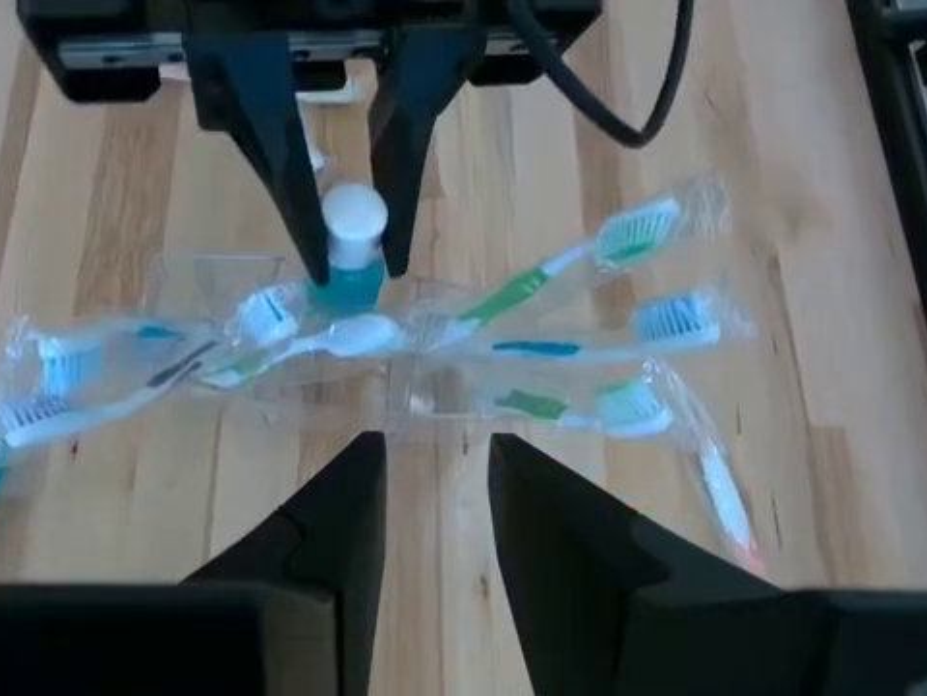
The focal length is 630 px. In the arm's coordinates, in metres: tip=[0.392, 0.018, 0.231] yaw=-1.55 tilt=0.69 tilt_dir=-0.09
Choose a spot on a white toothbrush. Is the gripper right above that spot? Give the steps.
White toothbrush: at (364, 335)
Spot straight below the gripper: (357, 527)
Error right in the picture ≈ -0.008 m
Error up in the picture ≈ 0.050 m
Picture right, in the arm's axes = (cos(yaw), sin(yaw)) = (cos(-1.55), sin(-1.55)) = (0.021, -1.000)
Picture up, in the arm's axes = (-sin(yaw), cos(yaw)) = (1.000, 0.021)
Move = error right × picture right + error up × picture up = -0.008 × (0.021, -1.000) + 0.050 × (1.000, 0.021) = (0.050, 0.009) m
Goal = tip + move = (0.392, 0.018) + (0.050, 0.009) = (0.442, 0.027) m
Distance to move = √(0.050² + 0.009²) = 0.051 m
Lined up (within 0.02 m)? 0.051 ≥ 0.02, so no
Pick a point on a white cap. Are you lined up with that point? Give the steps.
White cap: at (354, 209)
Spot straight below the gripper: (357, 527)
Error right in the picture ≈ -0.012 m
Error up in the picture ≈ 0.089 m
Picture right, in the arm's axes = (cos(yaw), sin(yaw)) = (cos(-1.55), sin(-1.55)) = (0.021, -1.000)
Picture up, in the arm's axes = (-sin(yaw), cos(yaw)) = (1.000, 0.021)
Move = error right × picture right + error up × picture up = -0.012 × (0.021, -1.000) + 0.089 × (1.000, 0.021) = (0.089, 0.014) m
Goal = tip + move = (0.392, 0.018) + (0.089, 0.014) = (0.481, 0.032) m
Distance to move = √(0.089² + 0.014²) = 0.090 m
Lined up (within 0.02 m)? 0.090 ≥ 0.02, so no
